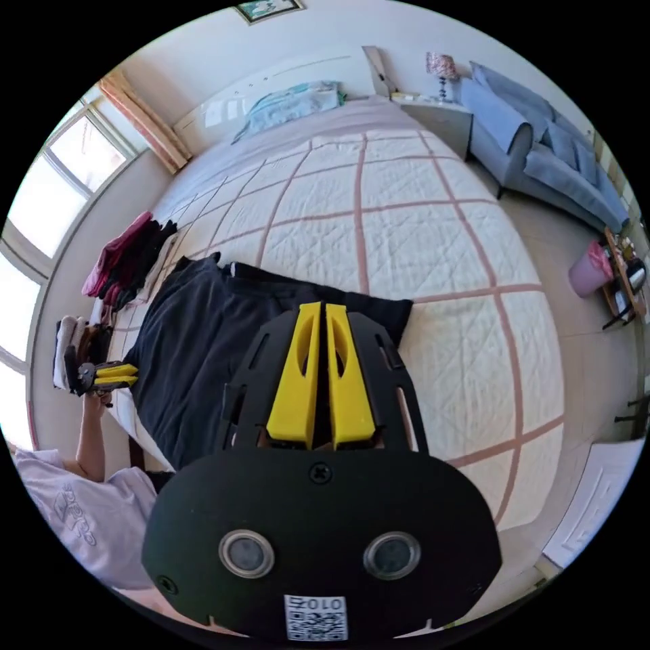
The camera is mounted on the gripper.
A string stretched from the bed @ (406,244) to the black shirt @ (196,338) would measure 0.396 meters.
The estimated depth of the bed @ (406,244) from the camera is 0.259 meters.
In camera coordinates, pixel (315,268) has a depth of 0.291 meters.
Of pixel (460,394) and the black shirt @ (196,338), the one sitting further away is the black shirt @ (196,338).
From where the picture was taken, pixel (201,422) is about 0.249 meters away.
Pixel (391,286) lies at roughly 0.245 meters from the camera.
